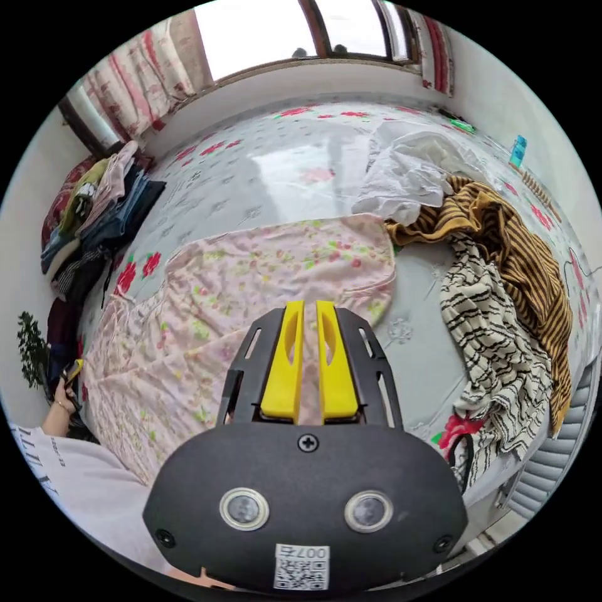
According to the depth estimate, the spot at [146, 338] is 0.35 m from the camera.
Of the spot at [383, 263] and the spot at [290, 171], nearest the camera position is the spot at [383, 263].
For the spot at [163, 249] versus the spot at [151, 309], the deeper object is the spot at [163, 249].
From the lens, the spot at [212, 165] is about 0.65 m away.
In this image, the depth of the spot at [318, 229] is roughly 0.37 m.
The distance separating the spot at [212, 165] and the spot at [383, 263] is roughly 0.94 m.
